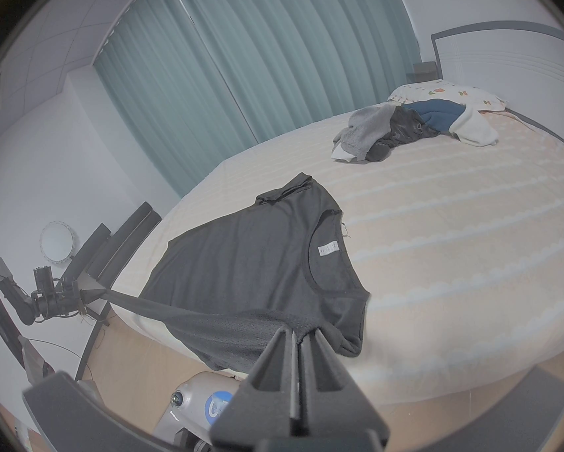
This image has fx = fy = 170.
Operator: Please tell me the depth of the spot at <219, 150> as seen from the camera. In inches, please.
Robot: 71.7 in
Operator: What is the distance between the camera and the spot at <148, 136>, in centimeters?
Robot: 175.3 cm
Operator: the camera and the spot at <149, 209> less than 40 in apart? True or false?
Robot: False
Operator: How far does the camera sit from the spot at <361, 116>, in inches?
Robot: 16.8 in
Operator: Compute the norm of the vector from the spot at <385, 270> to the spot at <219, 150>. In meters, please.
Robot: 2.051 m
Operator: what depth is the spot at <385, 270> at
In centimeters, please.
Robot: 19.8 cm
